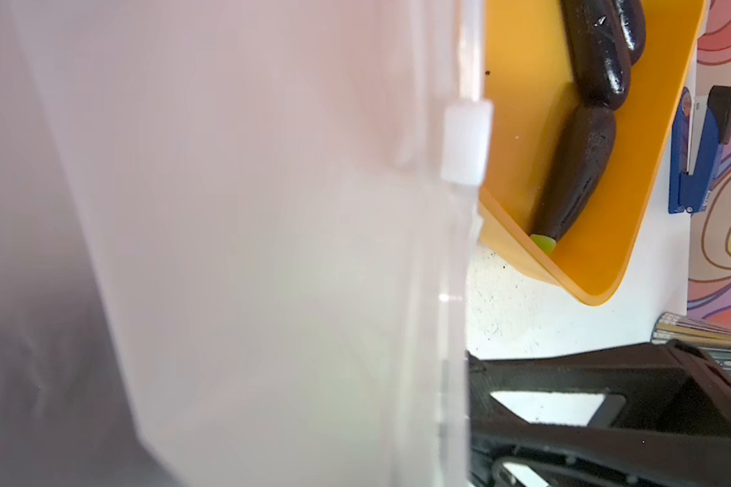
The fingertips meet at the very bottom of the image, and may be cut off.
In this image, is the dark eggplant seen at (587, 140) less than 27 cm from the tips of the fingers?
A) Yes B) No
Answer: B
